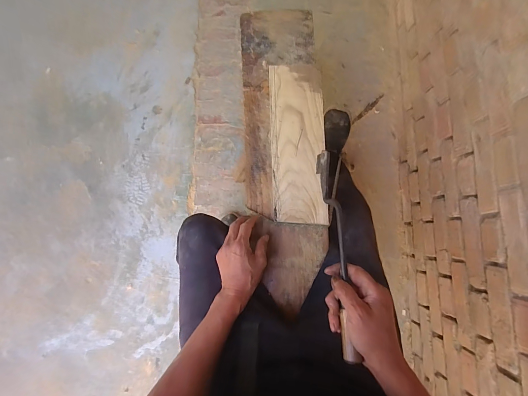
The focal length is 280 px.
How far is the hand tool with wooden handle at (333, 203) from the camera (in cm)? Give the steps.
Endpoints: (327, 150), (348, 363)
Physical span ~ 34.7 cm
Apparent span = sqrt((348 - 327)**2 + (363 - 150)**2) = 214 px
Depth = focal length * physical span / apparent span = 280 * 34.7 / 214 = 45.4 cm
